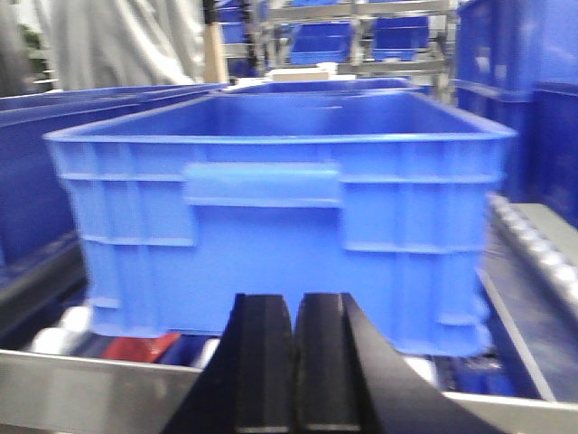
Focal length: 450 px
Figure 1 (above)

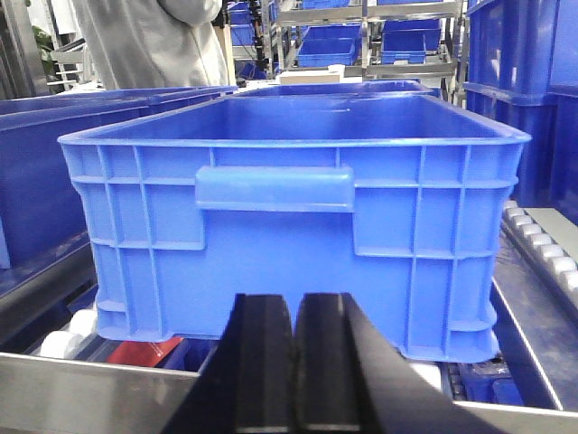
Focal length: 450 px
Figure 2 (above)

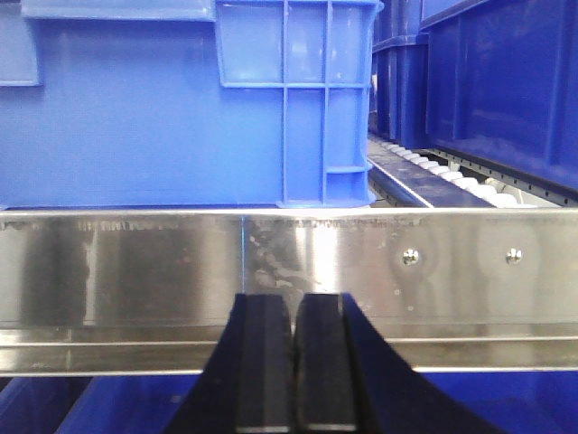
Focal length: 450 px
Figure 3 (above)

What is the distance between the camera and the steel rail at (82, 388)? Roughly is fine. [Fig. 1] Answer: 0.30 m
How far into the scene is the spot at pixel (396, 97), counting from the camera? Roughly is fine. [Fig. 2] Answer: 0.67 m
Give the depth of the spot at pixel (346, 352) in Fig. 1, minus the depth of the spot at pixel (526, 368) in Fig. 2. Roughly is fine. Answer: -0.21 m
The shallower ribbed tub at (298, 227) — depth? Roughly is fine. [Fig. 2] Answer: 0.31 m
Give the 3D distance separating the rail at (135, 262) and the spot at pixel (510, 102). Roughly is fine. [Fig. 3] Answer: 0.37 m
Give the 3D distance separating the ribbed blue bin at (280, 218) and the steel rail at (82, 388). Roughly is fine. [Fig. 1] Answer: 0.17 m
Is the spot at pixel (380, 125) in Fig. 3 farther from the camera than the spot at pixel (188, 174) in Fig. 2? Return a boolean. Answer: true
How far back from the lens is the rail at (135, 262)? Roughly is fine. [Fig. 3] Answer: 0.24 m
